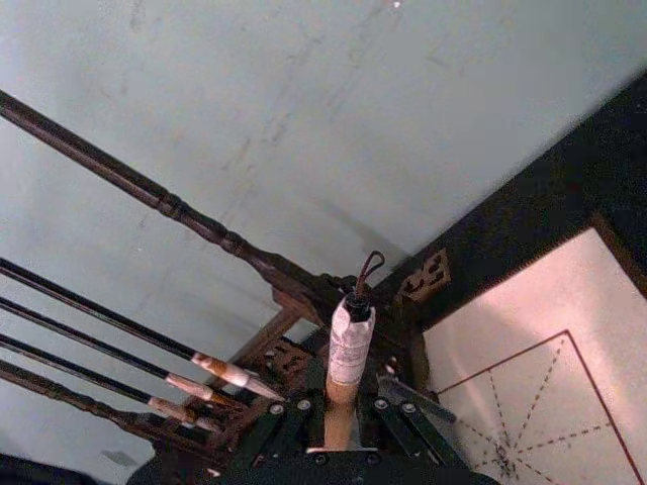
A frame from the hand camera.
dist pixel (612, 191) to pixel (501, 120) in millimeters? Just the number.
93

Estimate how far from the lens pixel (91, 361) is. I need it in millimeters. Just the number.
545

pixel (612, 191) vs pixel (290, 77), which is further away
pixel (290, 77)

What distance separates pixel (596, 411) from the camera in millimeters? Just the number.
179

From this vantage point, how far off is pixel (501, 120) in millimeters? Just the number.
293

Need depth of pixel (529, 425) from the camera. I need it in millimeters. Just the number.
200

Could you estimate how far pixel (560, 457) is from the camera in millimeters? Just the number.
181

